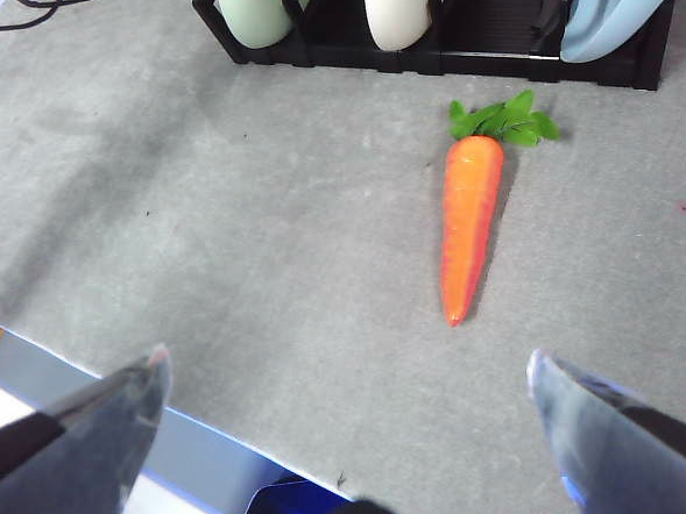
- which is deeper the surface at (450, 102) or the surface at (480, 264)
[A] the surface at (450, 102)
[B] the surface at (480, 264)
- [A] the surface at (450, 102)
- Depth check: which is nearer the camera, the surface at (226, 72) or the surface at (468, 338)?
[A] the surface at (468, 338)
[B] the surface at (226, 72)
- [A] the surface at (468, 338)
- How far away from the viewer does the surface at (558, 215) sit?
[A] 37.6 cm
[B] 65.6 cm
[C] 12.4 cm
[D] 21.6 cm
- [A] 37.6 cm
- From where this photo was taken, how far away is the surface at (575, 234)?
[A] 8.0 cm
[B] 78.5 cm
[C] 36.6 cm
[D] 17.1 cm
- [C] 36.6 cm
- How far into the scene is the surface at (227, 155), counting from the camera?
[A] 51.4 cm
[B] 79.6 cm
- [A] 51.4 cm
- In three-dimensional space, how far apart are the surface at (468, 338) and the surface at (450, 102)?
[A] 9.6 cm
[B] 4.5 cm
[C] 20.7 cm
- [C] 20.7 cm
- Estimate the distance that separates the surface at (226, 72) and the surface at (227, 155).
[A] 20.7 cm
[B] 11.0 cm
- [B] 11.0 cm
